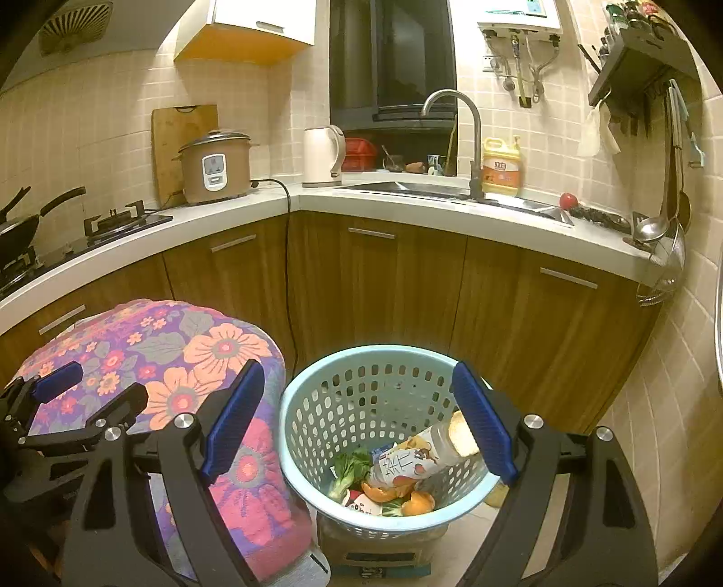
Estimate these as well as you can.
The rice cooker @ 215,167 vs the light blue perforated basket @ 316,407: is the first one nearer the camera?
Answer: No
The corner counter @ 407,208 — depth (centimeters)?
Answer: 62.1 cm
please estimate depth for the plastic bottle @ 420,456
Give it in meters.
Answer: 0.303 m
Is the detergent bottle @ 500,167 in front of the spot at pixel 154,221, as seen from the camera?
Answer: No
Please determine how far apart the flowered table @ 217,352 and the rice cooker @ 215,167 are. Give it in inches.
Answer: 28.4 in
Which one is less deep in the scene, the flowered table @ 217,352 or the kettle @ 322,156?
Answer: The flowered table
